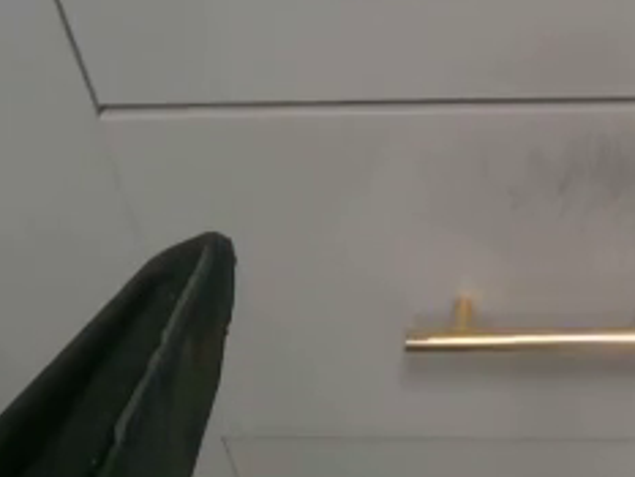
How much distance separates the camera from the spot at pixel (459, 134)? I'd estimate 41.4 cm.
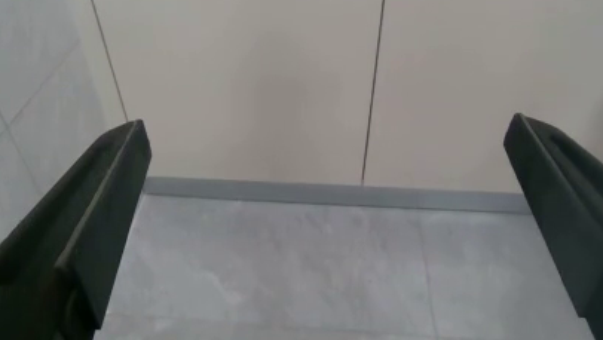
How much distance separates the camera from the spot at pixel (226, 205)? I'd estimate 103.1 cm.
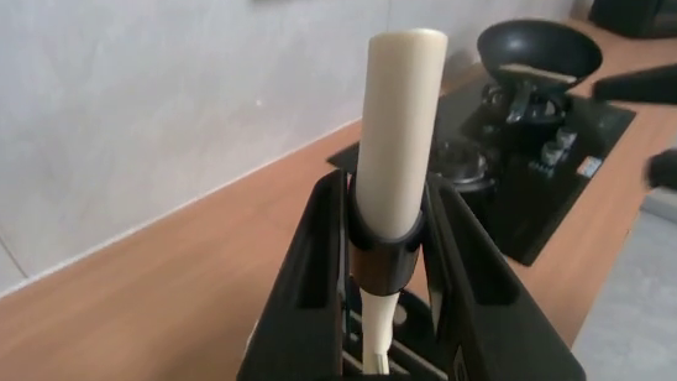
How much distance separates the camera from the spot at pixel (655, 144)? I'd estimate 82.0 cm.
